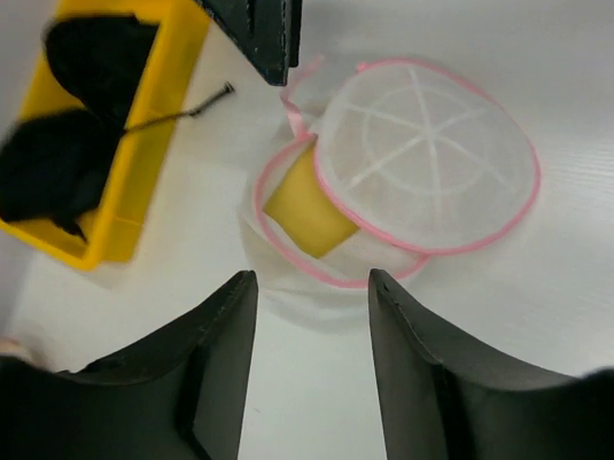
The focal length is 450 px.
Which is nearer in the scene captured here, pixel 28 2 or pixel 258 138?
pixel 258 138

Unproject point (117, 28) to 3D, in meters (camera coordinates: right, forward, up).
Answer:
(-0.241, 0.562, 0.257)

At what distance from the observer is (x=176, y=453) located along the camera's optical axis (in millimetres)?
67

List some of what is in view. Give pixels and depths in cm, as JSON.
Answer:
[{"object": "black bras", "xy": [51, 172], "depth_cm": 56.0}, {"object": "laundry bag", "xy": [428, 155], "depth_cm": 31.1}, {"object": "yellow bin", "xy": [139, 178], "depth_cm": 49.6}, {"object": "bra", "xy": [78, 172], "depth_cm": 55.4}]

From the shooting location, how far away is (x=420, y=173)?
30.7 centimetres

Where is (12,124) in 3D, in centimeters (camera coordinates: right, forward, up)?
(-39.0, 58.6, 14.0)

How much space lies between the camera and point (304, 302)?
0.396 m

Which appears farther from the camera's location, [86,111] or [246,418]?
[86,111]

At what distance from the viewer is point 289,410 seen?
15.09 inches

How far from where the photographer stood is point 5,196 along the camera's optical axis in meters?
0.556

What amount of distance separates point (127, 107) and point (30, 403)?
0.566 meters

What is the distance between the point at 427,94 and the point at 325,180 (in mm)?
104

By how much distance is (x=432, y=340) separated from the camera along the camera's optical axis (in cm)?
8.6

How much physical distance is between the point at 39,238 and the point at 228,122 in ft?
0.874

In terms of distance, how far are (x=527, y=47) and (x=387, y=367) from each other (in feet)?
1.076

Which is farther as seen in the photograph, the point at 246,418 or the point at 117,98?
the point at 117,98

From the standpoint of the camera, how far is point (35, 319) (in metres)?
0.596

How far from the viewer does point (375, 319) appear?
125 mm
